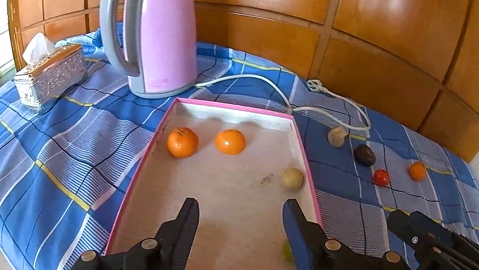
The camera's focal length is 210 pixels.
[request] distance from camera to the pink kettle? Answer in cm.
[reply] 28.1cm
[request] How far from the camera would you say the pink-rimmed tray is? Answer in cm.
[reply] 25.6cm
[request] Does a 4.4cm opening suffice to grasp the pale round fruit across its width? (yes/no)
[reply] yes
